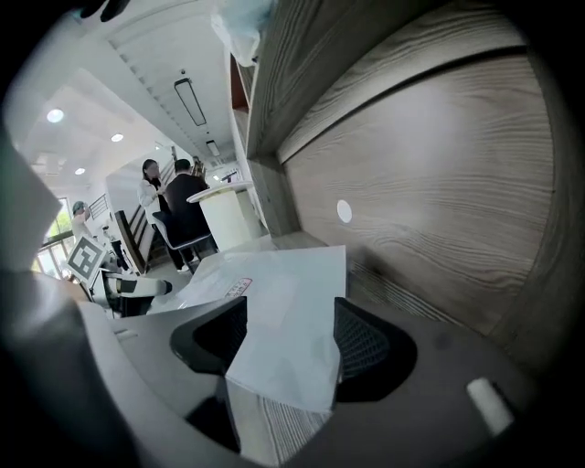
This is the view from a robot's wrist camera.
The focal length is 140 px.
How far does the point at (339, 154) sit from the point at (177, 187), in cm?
Close to 154.5 centimetres.
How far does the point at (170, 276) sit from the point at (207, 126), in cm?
Close to 333.8 centimetres.
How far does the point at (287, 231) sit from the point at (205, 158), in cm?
Close to 545.4 centimetres.
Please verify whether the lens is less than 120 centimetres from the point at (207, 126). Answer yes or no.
no
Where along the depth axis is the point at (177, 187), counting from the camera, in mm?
1111 millimetres.
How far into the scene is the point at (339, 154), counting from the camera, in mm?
Close to 221 millimetres.
